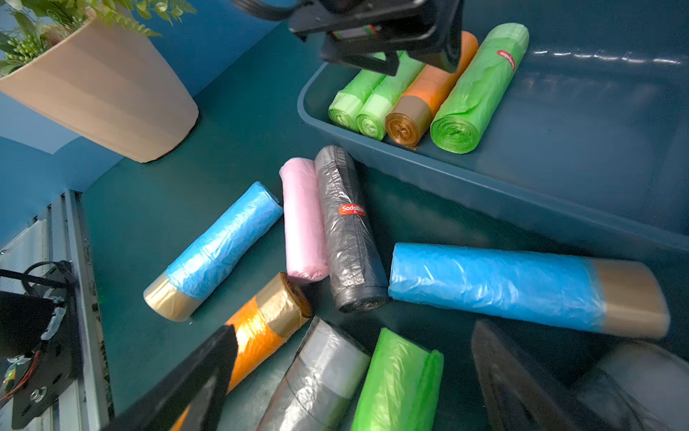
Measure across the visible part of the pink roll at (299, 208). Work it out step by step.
Physical span ~ 13.3 cm
Opposite edges: (293, 158), (309, 282)
Span in pixels = sqrt((309 - 293)**2 + (282 - 158)**2) = 125 px
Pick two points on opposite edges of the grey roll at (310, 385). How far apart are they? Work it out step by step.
Physical span ~ 4.7 cm
Opposite edges: (286, 373), (347, 405)
Span in pixels = sqrt((347 - 286)**2 + (405 - 373)**2) = 69 px
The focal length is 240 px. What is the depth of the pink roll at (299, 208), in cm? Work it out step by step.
Distance = focal length * physical span / span in pixels = 240 * 13.3 / 125 = 25.5 cm
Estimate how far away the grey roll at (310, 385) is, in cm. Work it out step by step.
Distance = focal length * physical span / span in pixels = 240 * 4.7 / 69 = 16.3 cm
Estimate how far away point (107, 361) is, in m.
0.274
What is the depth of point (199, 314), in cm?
26.7
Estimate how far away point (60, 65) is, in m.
0.308
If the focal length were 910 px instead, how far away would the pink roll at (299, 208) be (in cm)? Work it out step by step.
Distance = focal length * physical span / span in pixels = 910 * 13.3 / 125 = 96.8 cm
